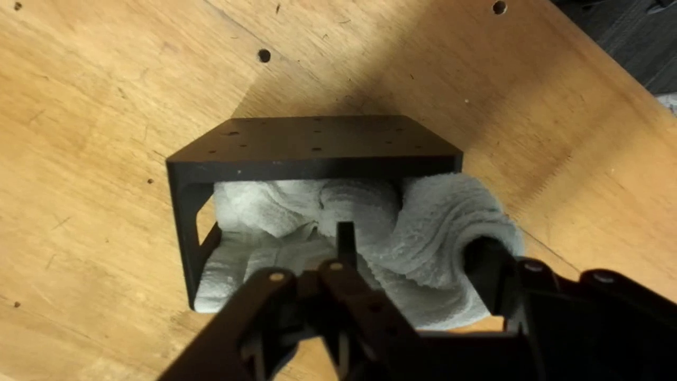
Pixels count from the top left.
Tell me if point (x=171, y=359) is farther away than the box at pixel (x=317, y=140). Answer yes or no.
yes
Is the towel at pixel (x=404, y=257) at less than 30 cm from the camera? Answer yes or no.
yes
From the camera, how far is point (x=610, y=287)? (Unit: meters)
0.112 m
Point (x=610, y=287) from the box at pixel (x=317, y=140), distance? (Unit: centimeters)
14.3 cm
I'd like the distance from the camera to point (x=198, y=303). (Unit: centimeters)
18.8 cm
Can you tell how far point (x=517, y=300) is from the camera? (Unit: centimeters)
11.0 cm
